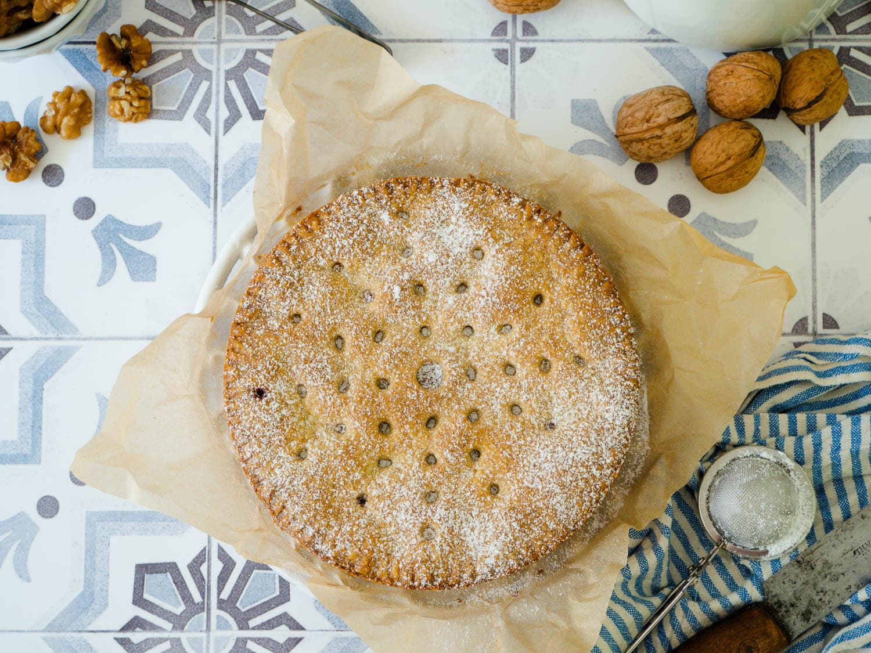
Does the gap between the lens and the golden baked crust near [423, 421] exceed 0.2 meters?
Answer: yes
